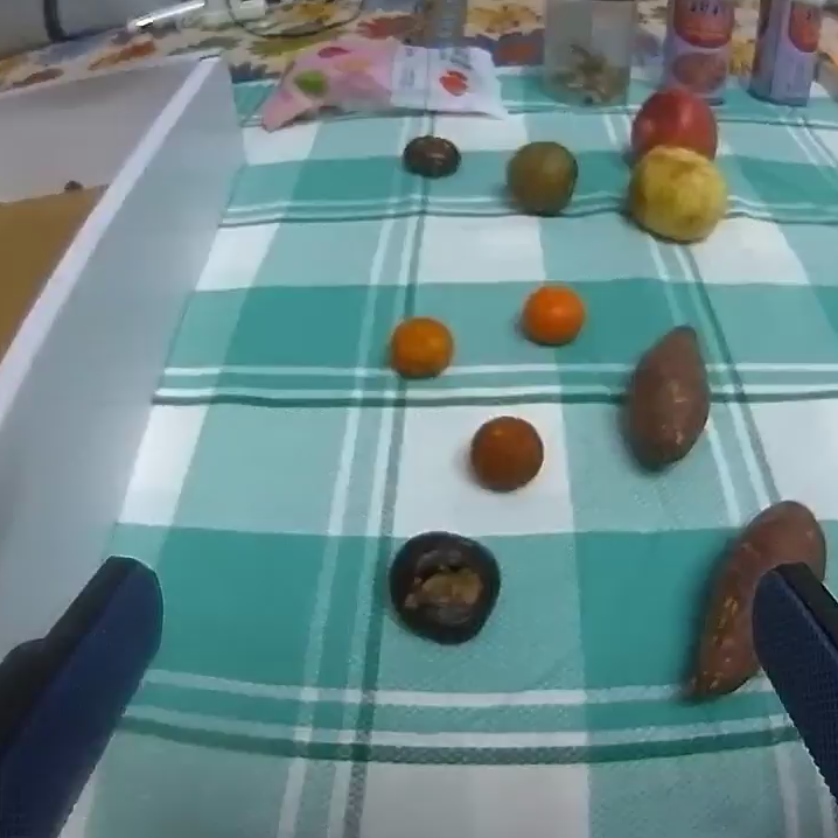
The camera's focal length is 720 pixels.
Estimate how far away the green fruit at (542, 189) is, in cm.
47.7
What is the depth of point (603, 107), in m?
0.616
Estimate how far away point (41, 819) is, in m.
0.062
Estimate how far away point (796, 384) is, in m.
0.348
